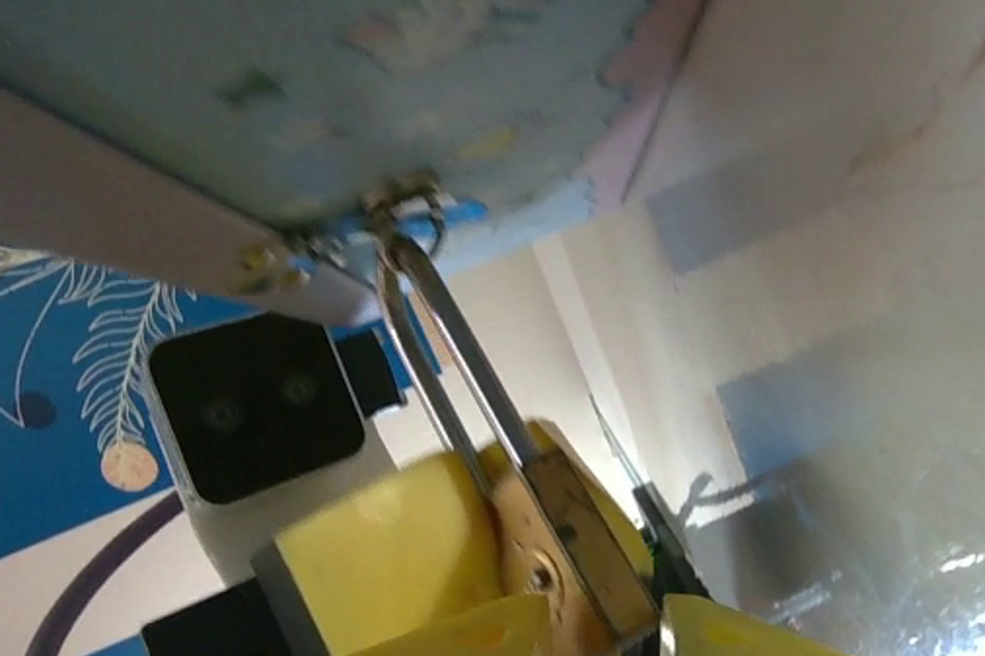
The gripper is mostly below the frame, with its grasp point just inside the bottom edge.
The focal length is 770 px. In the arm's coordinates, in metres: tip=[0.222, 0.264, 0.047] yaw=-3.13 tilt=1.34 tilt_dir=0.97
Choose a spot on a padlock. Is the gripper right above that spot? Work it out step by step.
Padlock: pixel (565, 544)
Where the gripper would land: (602, 631)
Error right in the image ≈ -0.011 m
Error up in the image ≈ 0.002 m
Image right, in the arm's axes = (cos(yaw), sin(yaw)) = (cos(-3.13), sin(-3.13)) = (-1.000, -0.012)
Image up, in the arm's axes = (-sin(yaw), cos(yaw)) = (0.012, -1.000)
Move = error right · image right + error up · image up = -0.011 · (-1.000, -0.012) + 0.002 · (0.012, -1.000) = (0.011, -0.002) m
New position = tip + move = (0.222, 0.264) + (0.011, -0.002) = (0.233, 0.262) m
Distance to move = √(0.011² + (-0.002)²) = 0.011 m
Lined up (within 0.02 m)? 0.011 < 0.02, so yes
